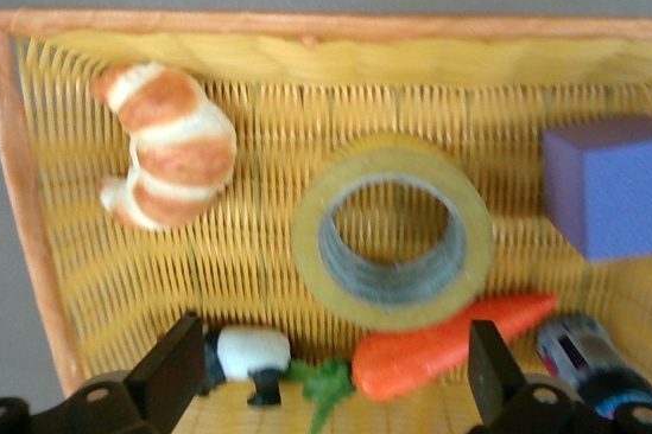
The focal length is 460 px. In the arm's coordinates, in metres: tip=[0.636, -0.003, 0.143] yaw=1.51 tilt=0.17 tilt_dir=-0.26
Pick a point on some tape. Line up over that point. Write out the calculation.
Tape: at (393, 235)
Going straight down, the gripper lands at: (356, 212)
Gap right in the image ≈ 0.024 m
Gap up in the image ≈ -0.017 m
Image right, in the arm's axes = (cos(yaw), sin(yaw)) = (cos(1.51), sin(1.51)) = (0.061, 0.998)
Image up, in the arm's axes = (-sin(yaw), cos(yaw)) = (-0.998, 0.061)
Move = gap right × image right + gap up × image up = 0.024 × (0.061, 0.998) + (-0.017) × (-0.998, 0.061) = (0.018, 0.023) m
Goal = tip + move = (0.636, -0.003) + (0.018, 0.023) = (0.654, 0.020) m
Distance to move = √(0.018² + 0.023²) = 0.029 m
Lined up before moving (within 0.02 m)? 0.029 ≥ 0.02, so no
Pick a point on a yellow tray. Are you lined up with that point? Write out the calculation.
Yellow tray: at (339, 29)
Going straight down, the gripper lands at: (356, 212)
Gap right in the image ≈ -0.002 m
Gap up in the image ≈ 0.113 m
Image right, in the arm's axes = (cos(yaw), sin(yaw)) = (cos(1.51), sin(1.51)) = (0.061, 0.998)
Image up, in the arm's axes = (-sin(yaw), cos(yaw)) = (-0.998, 0.061)
Move = gap right × image right + gap up × image up = -0.002 × (0.061, 0.998) + 0.113 × (-0.998, 0.061) = (-0.113, 0.005) m
Goal = tip + move = (0.636, -0.003) + (-0.113, 0.005) = (0.523, 0.002) m
Distance to move = √((-0.113)² + 0.005²) = 0.113 m
Lined up (within 0.02 m)? 0.113 ≥ 0.02, so no
